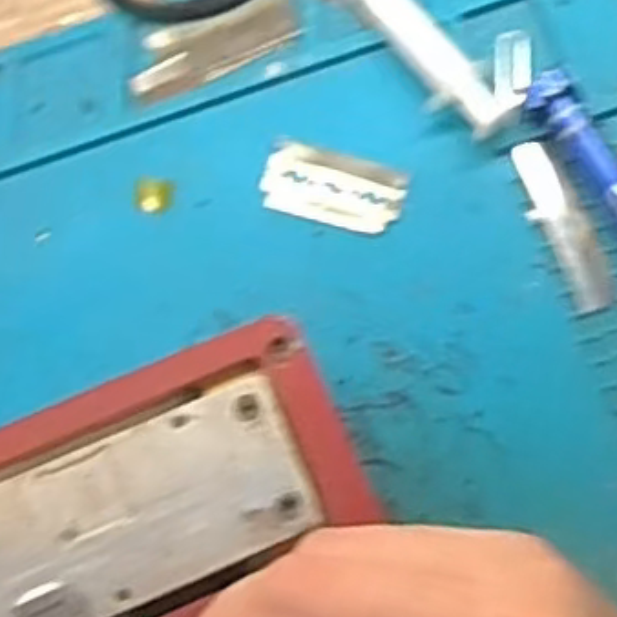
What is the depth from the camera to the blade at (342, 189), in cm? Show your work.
Edges: (262, 170), (402, 209)
True span parallel to the image plane ≈ 4.6 cm
Span in pixels = √((402 − 262)² + (209 − 170)²) = 145 px
Focal length ≈ 1070 px
Depth = focal length × true span / span in pixels = 1070 × 4.6 / 145 = 33.9 cm
